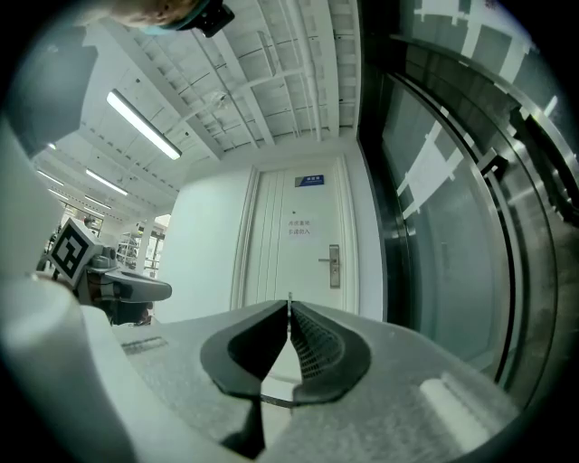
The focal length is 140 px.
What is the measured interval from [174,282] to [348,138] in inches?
107.29

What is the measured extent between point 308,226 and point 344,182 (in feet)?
1.714

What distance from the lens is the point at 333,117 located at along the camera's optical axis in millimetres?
1244

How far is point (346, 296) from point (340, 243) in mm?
394

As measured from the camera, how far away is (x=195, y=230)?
1.486 meters

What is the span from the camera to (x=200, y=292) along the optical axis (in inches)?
47.06

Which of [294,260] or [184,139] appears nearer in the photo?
[294,260]

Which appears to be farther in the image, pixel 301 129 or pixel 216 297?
pixel 301 129

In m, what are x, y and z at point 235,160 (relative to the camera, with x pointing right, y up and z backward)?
(-0.764, 0.989, -1.718)

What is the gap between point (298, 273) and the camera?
1.067 m

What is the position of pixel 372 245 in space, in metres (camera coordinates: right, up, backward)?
(0.620, -0.109, -0.948)

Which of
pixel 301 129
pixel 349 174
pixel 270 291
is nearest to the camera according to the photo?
pixel 270 291

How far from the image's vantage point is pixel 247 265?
120.6 centimetres

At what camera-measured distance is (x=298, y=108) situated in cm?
126.5

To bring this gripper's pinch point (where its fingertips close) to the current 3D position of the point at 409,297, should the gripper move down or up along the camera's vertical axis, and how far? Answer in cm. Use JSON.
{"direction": "down", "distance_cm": 36.7}

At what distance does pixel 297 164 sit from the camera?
54.58 inches

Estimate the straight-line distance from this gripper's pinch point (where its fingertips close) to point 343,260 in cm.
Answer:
97.2

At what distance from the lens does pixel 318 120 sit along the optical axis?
48.10 inches

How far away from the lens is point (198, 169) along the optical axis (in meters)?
1.957

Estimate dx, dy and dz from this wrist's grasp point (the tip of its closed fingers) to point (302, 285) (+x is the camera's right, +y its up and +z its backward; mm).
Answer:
(102, -371, -923)

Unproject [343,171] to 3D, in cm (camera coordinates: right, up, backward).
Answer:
(50.2, 57.0, -119.7)

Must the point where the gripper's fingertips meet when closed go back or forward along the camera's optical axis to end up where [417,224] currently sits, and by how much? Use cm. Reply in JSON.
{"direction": "forward", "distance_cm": 52.8}

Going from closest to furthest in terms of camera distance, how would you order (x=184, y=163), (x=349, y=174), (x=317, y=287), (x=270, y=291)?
(x=317, y=287)
(x=270, y=291)
(x=349, y=174)
(x=184, y=163)

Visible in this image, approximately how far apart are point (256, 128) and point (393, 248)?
6.582 feet

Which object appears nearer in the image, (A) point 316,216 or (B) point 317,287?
(B) point 317,287

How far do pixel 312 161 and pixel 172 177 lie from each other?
3.020 m

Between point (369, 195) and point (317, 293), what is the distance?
0.923 meters
